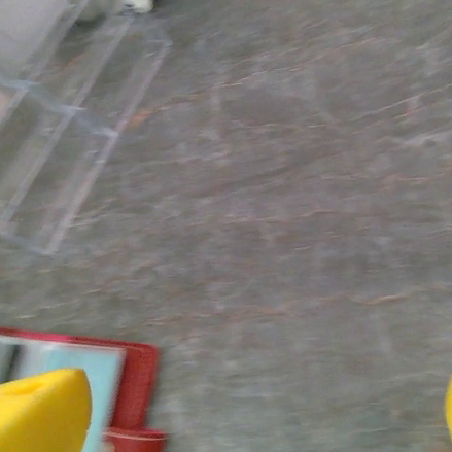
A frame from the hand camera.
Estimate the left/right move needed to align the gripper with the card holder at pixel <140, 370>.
6.7 cm left
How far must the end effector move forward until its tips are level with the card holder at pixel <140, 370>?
9.1 cm
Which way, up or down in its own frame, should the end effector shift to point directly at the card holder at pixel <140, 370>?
down
